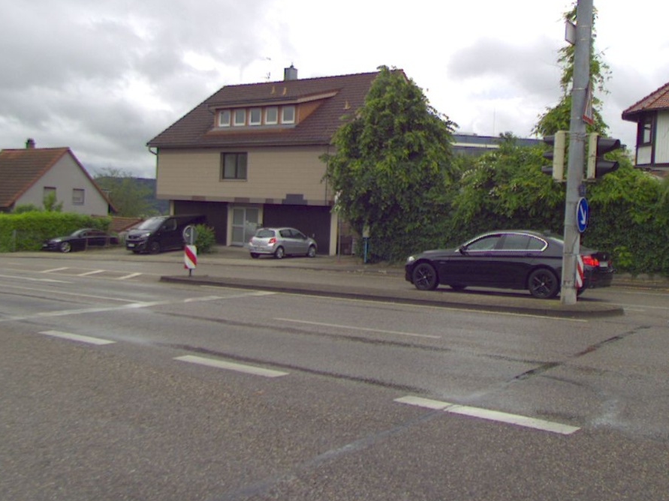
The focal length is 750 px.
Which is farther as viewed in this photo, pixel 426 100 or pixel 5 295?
pixel 426 100

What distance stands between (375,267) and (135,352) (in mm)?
20922

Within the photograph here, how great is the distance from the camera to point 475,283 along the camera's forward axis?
55.2 feet

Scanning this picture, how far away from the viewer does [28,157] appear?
181 feet

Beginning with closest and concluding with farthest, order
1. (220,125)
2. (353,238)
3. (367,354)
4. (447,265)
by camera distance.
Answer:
1. (367,354)
2. (447,265)
3. (353,238)
4. (220,125)

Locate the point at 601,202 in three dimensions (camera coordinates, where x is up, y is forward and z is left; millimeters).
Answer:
(1543, 24470, -8822)

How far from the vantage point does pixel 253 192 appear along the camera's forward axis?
40.7 m

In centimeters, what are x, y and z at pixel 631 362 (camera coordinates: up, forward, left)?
(-116, 798, -320)

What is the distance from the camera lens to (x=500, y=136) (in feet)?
89.7

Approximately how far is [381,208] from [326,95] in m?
14.0

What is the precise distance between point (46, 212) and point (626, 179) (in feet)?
109

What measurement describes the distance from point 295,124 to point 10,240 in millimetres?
17349

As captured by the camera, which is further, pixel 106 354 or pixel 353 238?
pixel 353 238

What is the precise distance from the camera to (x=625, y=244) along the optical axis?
2420 centimetres

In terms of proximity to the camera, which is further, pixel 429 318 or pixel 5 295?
pixel 5 295

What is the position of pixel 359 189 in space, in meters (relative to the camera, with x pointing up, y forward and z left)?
(2.25, 28.52, -0.96)

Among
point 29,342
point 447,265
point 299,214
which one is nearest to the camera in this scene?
point 29,342

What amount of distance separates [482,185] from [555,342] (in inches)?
697

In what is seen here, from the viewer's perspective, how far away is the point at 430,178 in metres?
29.0

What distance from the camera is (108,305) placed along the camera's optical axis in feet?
44.0

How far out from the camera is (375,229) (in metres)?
30.3

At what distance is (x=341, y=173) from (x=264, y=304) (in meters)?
16.3

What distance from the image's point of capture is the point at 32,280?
63.3ft
